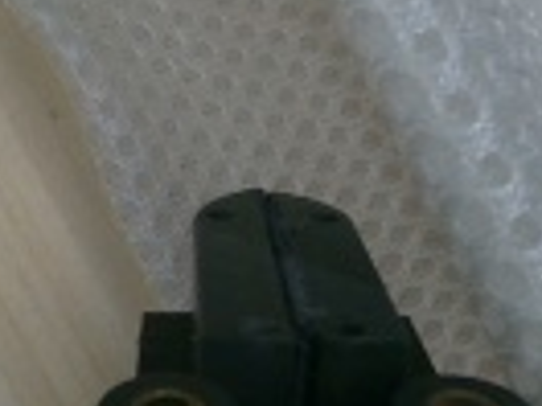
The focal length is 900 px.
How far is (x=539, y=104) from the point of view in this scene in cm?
10.5

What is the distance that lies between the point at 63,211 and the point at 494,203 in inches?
2.05

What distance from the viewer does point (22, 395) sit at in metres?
0.106

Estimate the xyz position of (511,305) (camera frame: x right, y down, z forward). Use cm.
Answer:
(2.5, 1.1, 9.6)

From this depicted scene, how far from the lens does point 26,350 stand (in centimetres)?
10.7

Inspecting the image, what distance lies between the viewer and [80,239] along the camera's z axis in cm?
11.1

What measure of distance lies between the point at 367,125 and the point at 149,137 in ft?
0.086

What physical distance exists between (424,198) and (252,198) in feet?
0.068

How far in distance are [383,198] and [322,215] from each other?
16 millimetres

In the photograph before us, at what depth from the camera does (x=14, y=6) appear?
0.382ft

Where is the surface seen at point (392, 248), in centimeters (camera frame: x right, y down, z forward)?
(1.3, 0.5, 10.1)

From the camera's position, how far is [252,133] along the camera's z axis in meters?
0.101

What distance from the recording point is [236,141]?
101 mm

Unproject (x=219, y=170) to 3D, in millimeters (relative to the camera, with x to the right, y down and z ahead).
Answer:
(-6, -4, 102)

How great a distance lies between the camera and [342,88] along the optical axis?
9.9cm

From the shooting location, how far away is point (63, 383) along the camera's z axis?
0.107 metres

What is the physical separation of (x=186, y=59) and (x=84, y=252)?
28 mm
